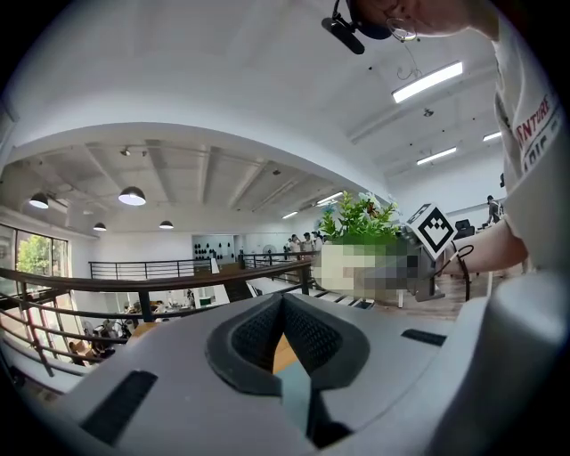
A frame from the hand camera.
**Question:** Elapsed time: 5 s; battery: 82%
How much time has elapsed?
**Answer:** 5 seconds.

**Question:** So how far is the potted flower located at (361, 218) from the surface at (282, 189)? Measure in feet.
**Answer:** 16.0 ft

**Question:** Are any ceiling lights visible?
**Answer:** Yes, there are several lights on the ceiling.

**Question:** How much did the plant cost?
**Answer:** Can't tell from the photo.

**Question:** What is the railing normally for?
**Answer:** Keeping people from falling.

